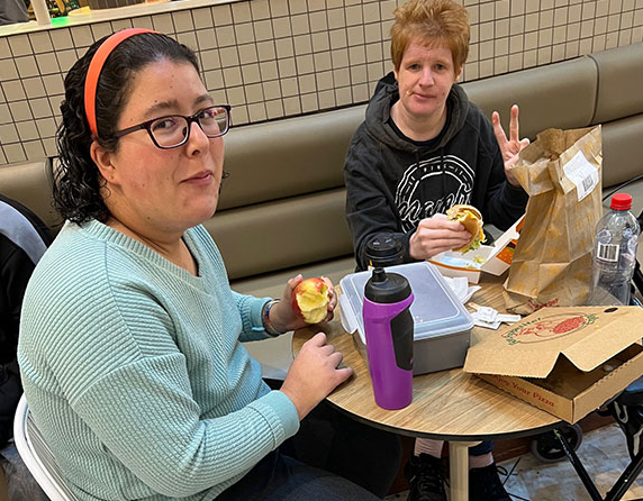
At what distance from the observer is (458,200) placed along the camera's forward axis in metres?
1.87

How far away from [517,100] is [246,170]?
115 centimetres

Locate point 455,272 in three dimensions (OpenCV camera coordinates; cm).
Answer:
(34, 5, 145)

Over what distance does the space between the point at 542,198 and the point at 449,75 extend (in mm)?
599

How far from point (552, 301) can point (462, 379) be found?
0.99 ft

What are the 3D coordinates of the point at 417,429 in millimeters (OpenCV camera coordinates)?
(173, 322, 1043)

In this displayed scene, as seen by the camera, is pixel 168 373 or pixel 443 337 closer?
pixel 168 373

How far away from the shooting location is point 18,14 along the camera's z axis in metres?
3.43

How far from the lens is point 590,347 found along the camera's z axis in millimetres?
991

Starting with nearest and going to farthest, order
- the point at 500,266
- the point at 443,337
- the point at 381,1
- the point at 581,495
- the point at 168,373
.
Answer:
the point at 168,373
the point at 443,337
the point at 500,266
the point at 581,495
the point at 381,1

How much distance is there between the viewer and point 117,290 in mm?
918

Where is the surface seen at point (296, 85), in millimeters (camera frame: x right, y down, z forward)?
(-102, -662, 2334)

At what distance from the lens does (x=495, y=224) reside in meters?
1.92

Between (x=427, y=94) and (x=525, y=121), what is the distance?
958 millimetres

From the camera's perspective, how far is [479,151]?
1.88m

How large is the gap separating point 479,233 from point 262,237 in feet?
3.65

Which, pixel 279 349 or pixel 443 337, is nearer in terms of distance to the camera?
pixel 443 337

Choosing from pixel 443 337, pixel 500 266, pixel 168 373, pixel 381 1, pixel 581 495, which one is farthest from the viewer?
pixel 381 1

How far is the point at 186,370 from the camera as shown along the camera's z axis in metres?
0.99

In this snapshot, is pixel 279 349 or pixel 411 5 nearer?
pixel 411 5

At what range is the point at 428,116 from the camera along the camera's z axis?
5.66 feet

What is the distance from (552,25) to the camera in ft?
8.42

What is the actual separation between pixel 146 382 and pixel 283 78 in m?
1.67
